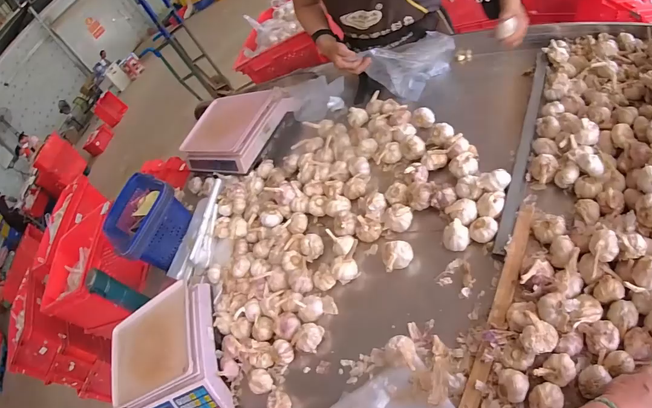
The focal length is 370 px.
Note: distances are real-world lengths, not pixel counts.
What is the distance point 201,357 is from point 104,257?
3.136 ft

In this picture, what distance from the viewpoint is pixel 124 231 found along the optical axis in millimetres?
1072

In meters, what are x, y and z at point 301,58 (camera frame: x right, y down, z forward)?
(-0.122, -0.586, 1.426)

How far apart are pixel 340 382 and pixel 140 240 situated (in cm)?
65.5

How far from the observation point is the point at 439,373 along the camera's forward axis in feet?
1.66

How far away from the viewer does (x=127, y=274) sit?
1.40 m

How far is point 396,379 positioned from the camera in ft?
1.79

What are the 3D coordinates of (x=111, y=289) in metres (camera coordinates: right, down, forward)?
(-0.600, 0.202, 0.873)

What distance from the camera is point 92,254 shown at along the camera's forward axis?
129.1 cm

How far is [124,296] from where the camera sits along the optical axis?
2.967ft

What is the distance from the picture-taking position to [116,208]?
1.11m

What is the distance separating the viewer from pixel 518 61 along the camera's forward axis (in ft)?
2.71

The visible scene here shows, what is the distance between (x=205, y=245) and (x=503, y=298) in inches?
28.00

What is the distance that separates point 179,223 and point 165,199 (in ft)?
0.28

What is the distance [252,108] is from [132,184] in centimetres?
47.2

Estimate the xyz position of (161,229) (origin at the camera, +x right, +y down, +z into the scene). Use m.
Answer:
(-0.461, 0.056, 0.952)

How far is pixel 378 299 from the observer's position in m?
0.67
